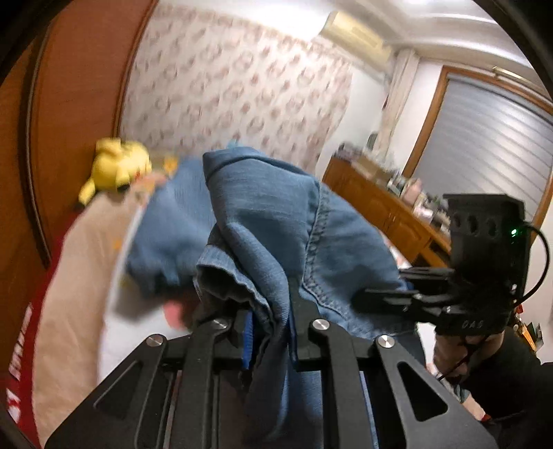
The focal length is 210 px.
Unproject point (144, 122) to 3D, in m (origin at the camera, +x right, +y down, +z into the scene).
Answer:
(-1.163, -1.015, 1.524)

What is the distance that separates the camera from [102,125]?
0.657 meters

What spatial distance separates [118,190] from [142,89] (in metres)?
1.461

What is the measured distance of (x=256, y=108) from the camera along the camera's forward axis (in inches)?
69.12

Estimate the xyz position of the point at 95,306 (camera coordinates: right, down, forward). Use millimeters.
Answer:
(-407, 168, 350)

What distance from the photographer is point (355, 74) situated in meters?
1.696

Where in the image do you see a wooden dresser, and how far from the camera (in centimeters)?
[380, 207], 160.4 centimeters

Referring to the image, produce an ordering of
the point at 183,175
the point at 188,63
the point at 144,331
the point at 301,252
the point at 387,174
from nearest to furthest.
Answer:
the point at 301,252 < the point at 144,331 < the point at 183,175 < the point at 188,63 < the point at 387,174

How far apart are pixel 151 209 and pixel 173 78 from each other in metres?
1.867

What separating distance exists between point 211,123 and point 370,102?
174.3 centimetres

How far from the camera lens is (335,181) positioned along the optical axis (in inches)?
85.52

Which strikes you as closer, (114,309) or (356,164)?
(114,309)

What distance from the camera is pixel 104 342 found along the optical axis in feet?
0.476

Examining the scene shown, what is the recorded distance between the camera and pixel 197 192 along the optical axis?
32.8 cm

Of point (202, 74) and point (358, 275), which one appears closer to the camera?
point (358, 275)

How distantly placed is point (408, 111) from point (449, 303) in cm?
244.8

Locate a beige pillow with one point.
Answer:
(76, 276)

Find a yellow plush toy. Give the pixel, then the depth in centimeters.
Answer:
(117,166), 65.6 centimeters

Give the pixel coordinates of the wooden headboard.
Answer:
(76, 104)

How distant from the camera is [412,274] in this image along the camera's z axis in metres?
0.155

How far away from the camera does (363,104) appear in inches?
75.75
